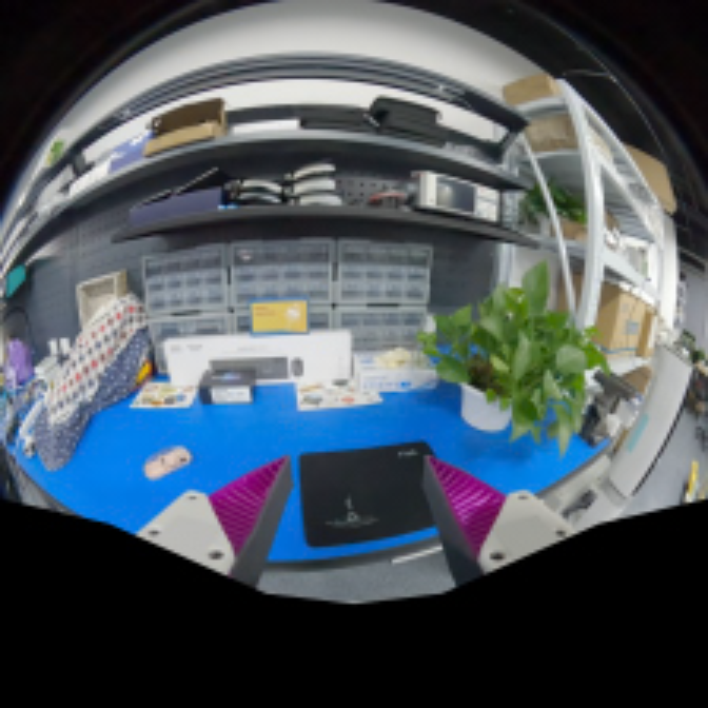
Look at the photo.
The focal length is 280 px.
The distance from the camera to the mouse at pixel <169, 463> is 16 inches.
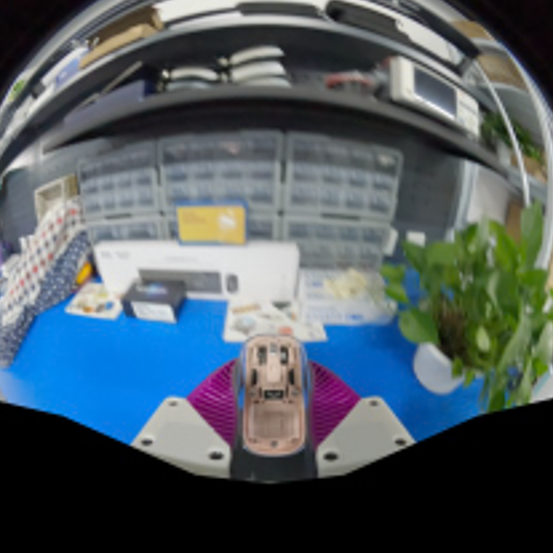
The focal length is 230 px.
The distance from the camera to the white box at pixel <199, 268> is 20 inches.
